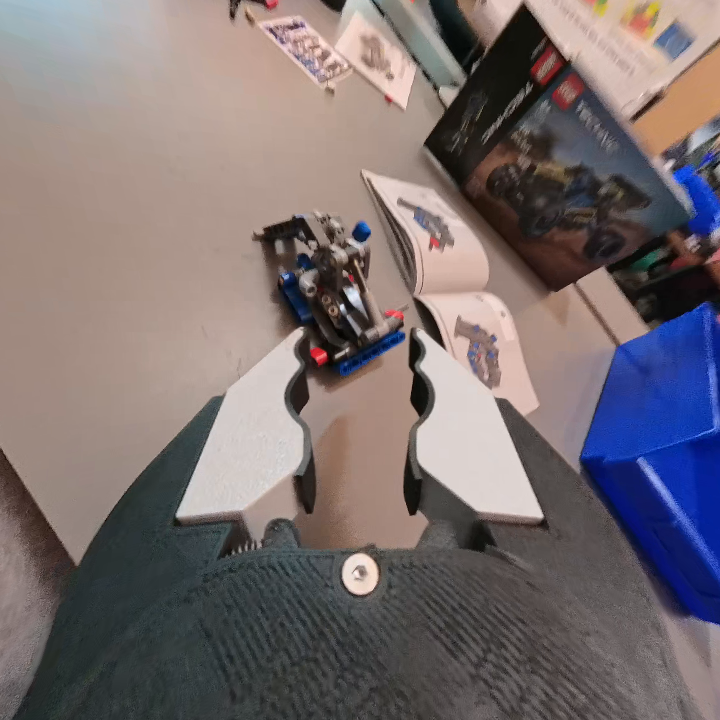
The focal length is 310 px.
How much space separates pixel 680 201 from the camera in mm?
304

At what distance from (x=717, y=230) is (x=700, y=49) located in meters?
1.833

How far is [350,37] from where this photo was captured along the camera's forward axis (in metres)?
0.388

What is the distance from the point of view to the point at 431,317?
271mm

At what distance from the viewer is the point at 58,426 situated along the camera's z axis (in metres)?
0.126

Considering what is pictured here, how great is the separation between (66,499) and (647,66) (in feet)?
2.006

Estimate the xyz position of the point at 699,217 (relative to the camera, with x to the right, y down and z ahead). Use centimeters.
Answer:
(140.6, -59.1, 128.3)

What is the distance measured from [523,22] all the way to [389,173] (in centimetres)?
16.6

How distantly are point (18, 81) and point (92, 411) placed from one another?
0.628 ft

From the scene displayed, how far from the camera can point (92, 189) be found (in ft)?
0.549

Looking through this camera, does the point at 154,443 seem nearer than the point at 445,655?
No

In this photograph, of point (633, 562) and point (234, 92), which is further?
point (234, 92)

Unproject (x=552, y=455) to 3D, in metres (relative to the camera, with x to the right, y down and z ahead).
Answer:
(0.046, 0.023, 0.075)

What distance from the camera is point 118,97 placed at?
0.195 metres

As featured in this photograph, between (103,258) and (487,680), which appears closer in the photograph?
(487,680)

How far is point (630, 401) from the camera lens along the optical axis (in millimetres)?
327

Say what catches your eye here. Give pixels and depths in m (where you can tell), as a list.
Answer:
- open instruction booklet (450, 268): 0.286 m
- dark product box (558, 168): 0.328 m
- blue bin (666, 448)
- grey table (130, 188): 0.178 m

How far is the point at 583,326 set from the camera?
1.420 ft
